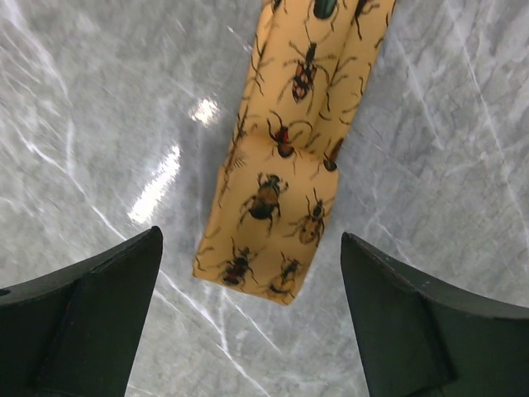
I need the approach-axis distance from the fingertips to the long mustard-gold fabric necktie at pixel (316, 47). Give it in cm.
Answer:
About 6.9 cm, forward only.
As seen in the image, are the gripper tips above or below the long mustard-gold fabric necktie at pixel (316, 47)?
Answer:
In the image, the gripper tips are below the long mustard-gold fabric necktie at pixel (316, 47).
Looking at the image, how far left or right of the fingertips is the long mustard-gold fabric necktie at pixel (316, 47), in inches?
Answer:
1.2 in to the right, approximately.
